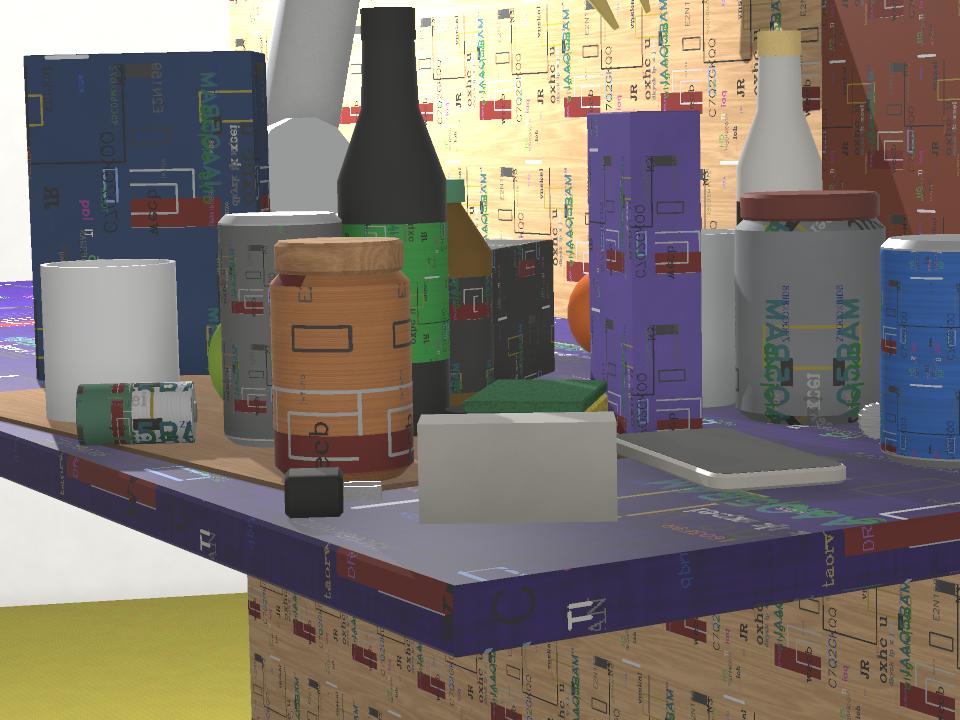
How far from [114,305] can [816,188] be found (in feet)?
1.654

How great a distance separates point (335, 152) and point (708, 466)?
77.0cm

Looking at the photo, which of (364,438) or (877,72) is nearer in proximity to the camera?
(364,438)

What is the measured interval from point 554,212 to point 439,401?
2.985 feet

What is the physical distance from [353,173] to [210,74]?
1.106ft

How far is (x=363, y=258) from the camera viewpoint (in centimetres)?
98.4

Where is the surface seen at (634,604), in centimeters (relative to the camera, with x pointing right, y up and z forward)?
(6.0, -9.5, 82.2)

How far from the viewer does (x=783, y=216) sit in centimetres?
117.1

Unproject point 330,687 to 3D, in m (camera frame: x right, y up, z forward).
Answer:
(-0.179, -0.393, 2.540)

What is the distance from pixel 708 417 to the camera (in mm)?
1221

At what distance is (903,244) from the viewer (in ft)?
3.369

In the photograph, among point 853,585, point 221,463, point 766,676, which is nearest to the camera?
point 853,585

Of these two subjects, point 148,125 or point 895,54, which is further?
point 148,125

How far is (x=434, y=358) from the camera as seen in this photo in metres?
1.151

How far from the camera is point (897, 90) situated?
125.3 cm

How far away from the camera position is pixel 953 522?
90.7 centimetres

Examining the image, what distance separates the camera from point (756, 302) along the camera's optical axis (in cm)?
118.4
